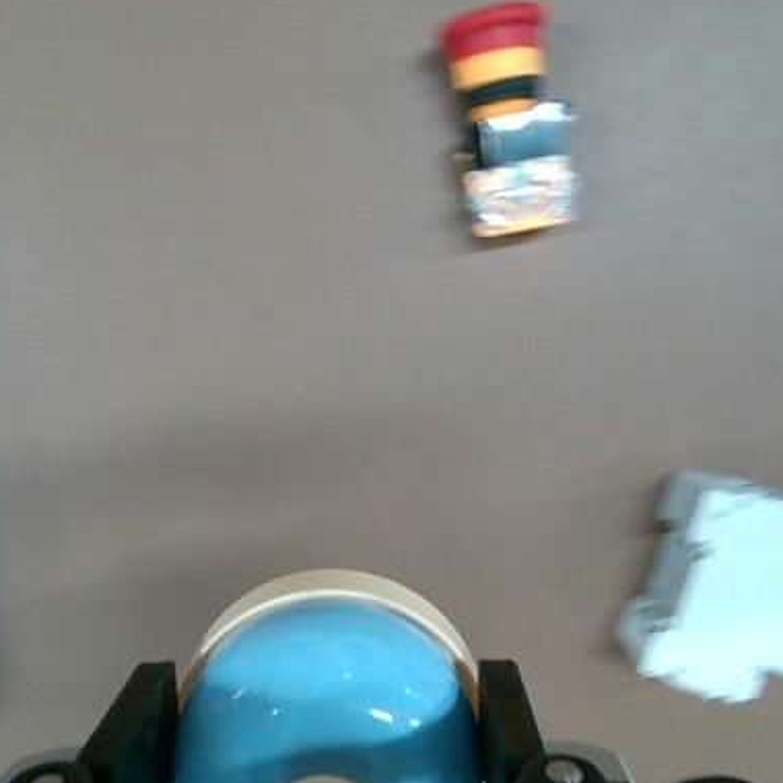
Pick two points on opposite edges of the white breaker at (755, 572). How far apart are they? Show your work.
Physical size ≈ 8.1 cm
Edge pixels: (712, 699), (782, 494)
Size in the image = √((782 − 712)² + (699 − 494)²) = 217 px
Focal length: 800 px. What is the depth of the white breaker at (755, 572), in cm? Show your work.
Depth = focal length × physical size ÷ size in the image = 800 × 8.1 ÷ 217 = 29.9 cm
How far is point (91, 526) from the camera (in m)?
0.332
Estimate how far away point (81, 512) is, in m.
0.331
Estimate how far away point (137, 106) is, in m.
0.308
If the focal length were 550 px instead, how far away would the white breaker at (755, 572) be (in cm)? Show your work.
Depth = focal length × physical size ÷ size in the image = 550 × 8.1 ÷ 217 = 20.5 cm
